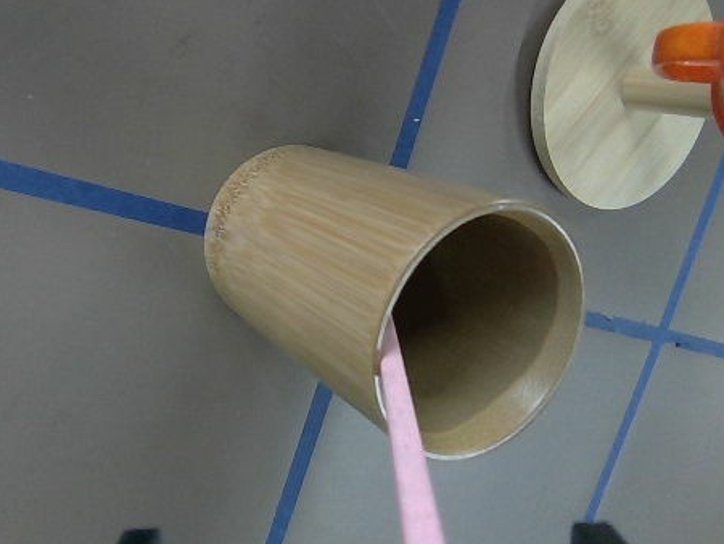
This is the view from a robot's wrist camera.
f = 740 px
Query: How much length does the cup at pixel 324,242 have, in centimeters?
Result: Somewhere around 14.7 centimeters.
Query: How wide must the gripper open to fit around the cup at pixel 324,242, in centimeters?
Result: I'd estimate 7.3 centimeters.
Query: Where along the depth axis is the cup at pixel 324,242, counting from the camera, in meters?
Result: Somewhere near 0.233 meters.
